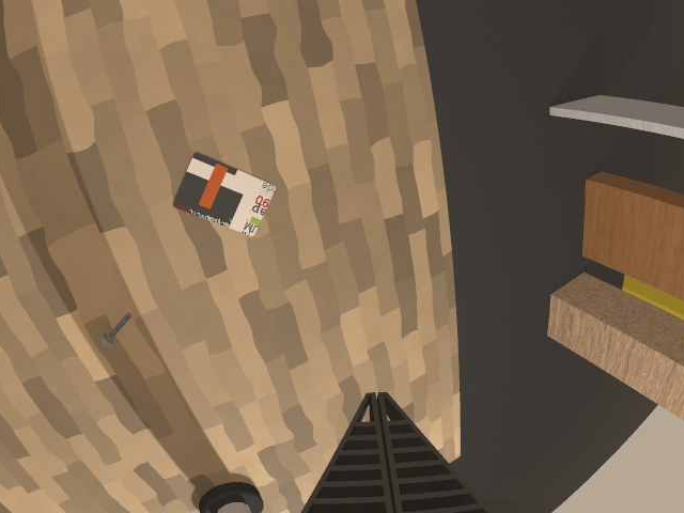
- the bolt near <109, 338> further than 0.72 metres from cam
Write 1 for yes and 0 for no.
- 0
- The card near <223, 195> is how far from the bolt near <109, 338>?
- About 0.18 metres.
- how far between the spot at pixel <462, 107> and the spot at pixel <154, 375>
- About 1.37 metres.
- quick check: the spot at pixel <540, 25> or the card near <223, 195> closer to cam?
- The card near <223, 195>.
